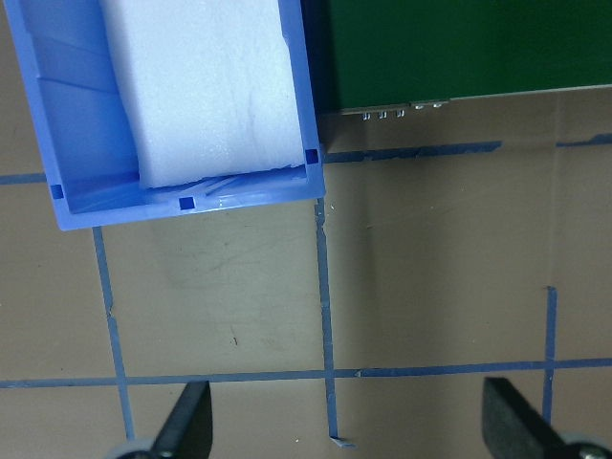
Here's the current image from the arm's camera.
(1) Side offset from my fingertips to the blue bin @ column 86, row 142? A rough figure will do.
Solution: 195 mm to the left.
(2) Tell me how far into the scene the blue bin sits, measured from the camera. A rough figure will do.
Solution: 361 mm.
